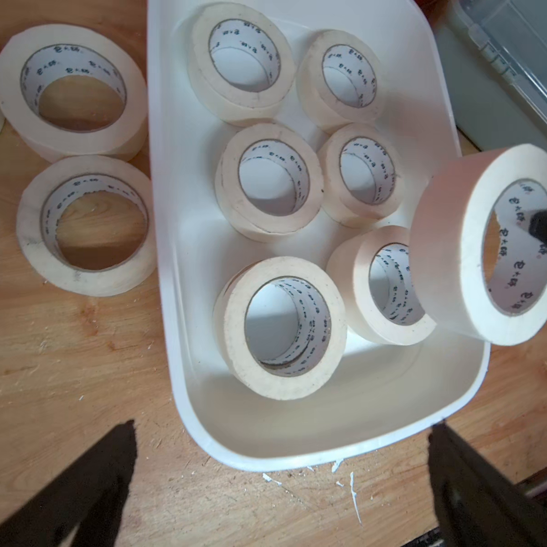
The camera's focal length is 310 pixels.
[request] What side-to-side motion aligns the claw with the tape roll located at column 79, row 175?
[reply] 168 mm to the left to line up with the tape roll located at column 79, row 175.
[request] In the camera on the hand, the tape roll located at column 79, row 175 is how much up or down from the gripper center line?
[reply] 34 mm up.
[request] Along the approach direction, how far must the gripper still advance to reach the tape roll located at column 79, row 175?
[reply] It's 202 mm.
